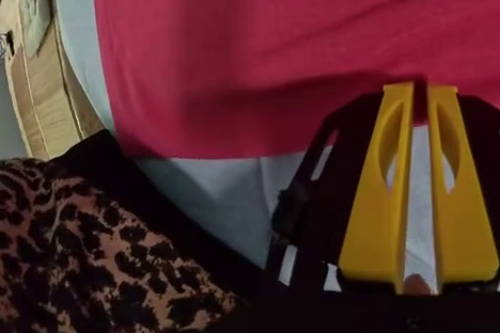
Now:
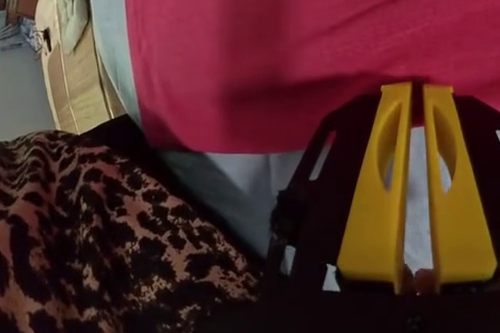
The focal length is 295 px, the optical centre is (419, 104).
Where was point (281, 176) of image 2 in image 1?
[276, 179]
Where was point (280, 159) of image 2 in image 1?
[273, 162]
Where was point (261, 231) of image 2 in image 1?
[252, 237]
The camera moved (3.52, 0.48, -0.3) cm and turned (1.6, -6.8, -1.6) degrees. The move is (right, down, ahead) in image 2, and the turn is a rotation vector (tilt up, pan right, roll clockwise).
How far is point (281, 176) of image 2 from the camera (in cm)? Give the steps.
In image 1: (276, 179)
Lens distortion: too large to triangulate
Depth ≈ 31.9 cm
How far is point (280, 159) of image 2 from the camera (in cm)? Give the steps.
In image 1: (273, 162)
Lens distortion: too large to triangulate
Depth ≈ 31.4 cm
